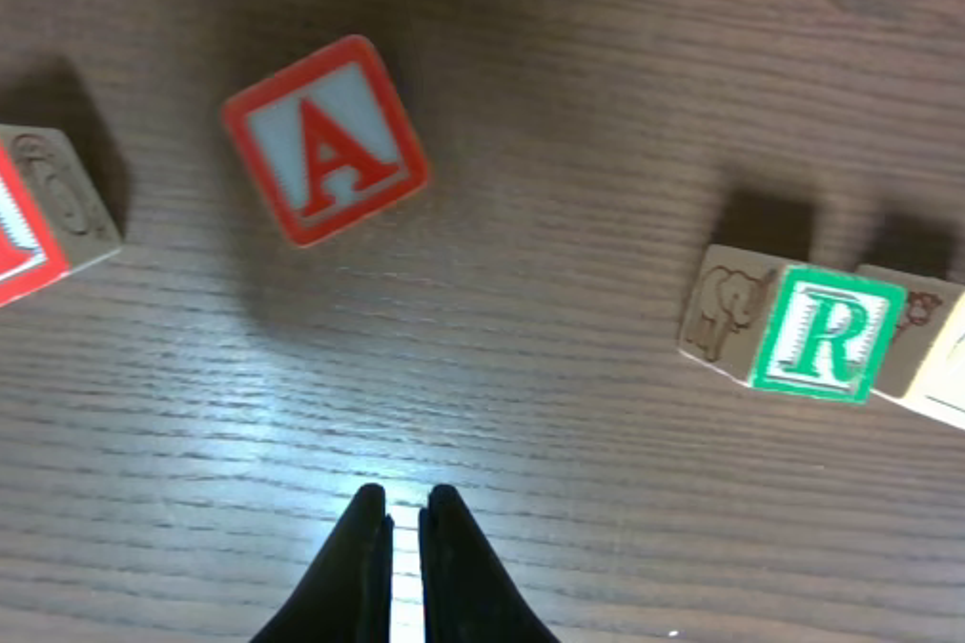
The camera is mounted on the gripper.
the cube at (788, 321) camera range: 13.2 centimeters
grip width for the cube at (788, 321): 2.8 centimeters
